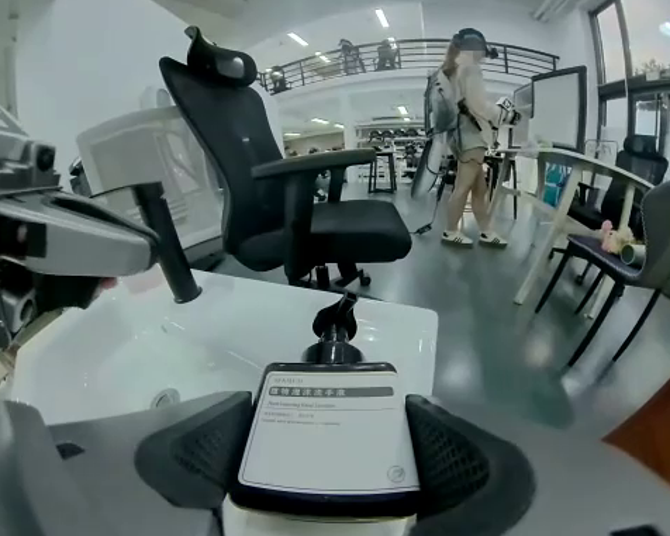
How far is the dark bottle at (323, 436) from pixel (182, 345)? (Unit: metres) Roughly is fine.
I'd say 0.23 m.
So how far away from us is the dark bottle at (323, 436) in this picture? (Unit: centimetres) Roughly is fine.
Roughly 7 cm.
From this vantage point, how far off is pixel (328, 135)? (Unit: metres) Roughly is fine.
It's 5.17 m away.
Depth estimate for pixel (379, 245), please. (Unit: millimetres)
499 mm, roughly.
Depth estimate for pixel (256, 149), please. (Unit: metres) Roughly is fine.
The camera is 0.67 m from pixel (256, 149).
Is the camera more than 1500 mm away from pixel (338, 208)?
nope
